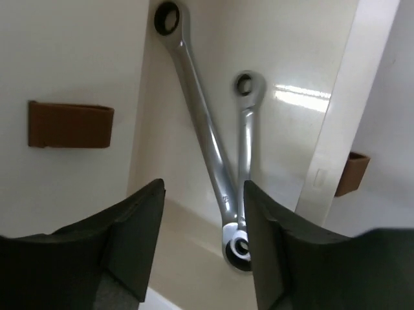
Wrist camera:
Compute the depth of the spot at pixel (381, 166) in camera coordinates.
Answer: 16.5 cm
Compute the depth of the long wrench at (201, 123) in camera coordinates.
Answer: 21.5 cm
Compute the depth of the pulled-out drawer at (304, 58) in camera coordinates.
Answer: 17.8 cm
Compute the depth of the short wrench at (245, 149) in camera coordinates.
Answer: 20.8 cm
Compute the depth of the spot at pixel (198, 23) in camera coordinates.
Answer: 21.2 cm
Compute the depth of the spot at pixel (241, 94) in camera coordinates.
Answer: 20.4 cm
